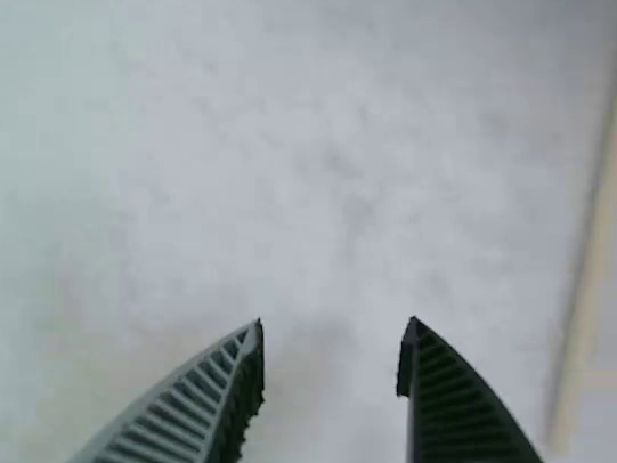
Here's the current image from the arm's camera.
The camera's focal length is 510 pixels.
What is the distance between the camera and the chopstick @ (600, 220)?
Roughly 151 millimetres
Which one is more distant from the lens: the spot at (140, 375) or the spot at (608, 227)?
The spot at (140, 375)
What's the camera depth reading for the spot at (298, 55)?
Roughly 176 millimetres
